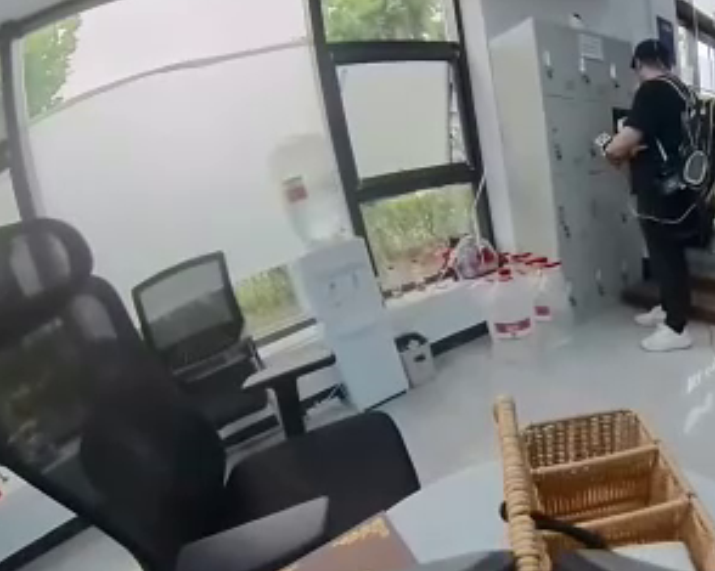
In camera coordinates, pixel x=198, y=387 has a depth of one hundred seventy-nine centimetres.
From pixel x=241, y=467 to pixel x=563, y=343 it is one hundred eighty centimetres.
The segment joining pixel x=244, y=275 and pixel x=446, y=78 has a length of one hundred eighty centimetres.
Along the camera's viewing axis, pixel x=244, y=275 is two hundred thirty-seven centimetres out.
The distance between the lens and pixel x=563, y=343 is one hundred ninety centimetres.
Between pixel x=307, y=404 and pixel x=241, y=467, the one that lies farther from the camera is pixel x=307, y=404.
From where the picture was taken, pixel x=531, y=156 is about two hundred two centimetres away.
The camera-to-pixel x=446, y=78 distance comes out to two hundred forty-two centimetres.
